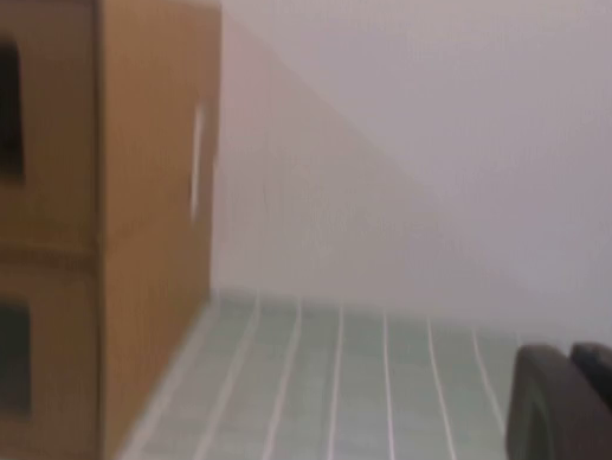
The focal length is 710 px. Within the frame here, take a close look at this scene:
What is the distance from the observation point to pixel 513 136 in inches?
28.58

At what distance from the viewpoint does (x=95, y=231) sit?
0.448m

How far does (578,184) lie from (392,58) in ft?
0.739

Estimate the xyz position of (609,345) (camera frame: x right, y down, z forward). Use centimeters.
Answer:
(32.3, 12.4, 77.3)

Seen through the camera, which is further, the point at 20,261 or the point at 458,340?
the point at 458,340

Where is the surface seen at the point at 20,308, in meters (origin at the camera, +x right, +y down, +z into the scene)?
(-0.186, 0.052, 0.465)

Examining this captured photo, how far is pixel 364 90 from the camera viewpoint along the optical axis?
2.400ft

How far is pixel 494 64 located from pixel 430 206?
15.3 centimetres

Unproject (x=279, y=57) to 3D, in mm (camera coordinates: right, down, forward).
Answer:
(-26, -174, 733)

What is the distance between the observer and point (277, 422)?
563 millimetres

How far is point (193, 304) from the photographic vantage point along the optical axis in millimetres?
726

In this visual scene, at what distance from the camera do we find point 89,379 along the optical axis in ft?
1.541

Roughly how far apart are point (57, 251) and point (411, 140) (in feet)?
1.330

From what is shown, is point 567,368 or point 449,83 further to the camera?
point 449,83

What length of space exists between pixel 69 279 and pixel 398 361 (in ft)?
1.153

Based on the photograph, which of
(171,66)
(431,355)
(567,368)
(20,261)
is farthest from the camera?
(431,355)

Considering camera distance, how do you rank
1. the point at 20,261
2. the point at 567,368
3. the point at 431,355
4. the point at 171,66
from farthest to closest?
1. the point at 431,355
2. the point at 171,66
3. the point at 20,261
4. the point at 567,368

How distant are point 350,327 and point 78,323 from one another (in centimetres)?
35.8

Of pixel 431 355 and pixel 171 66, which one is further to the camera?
pixel 431 355

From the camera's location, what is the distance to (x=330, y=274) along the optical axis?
797 mm

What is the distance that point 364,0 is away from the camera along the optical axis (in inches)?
27.79

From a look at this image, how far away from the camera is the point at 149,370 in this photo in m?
0.580

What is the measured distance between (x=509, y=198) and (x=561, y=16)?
17.9 cm
